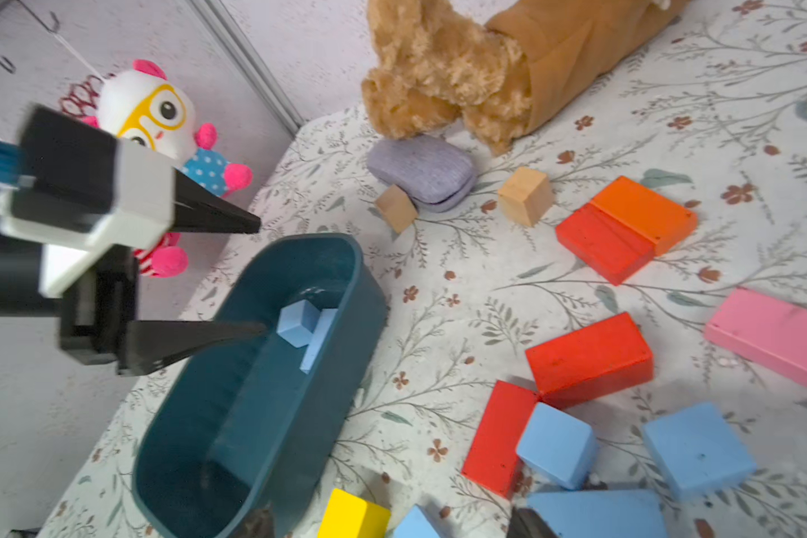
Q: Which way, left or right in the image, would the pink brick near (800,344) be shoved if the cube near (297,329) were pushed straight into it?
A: right
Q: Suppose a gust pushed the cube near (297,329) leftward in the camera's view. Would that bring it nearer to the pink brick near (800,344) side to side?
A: no
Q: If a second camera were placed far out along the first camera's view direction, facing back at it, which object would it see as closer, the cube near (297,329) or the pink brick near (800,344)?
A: the cube
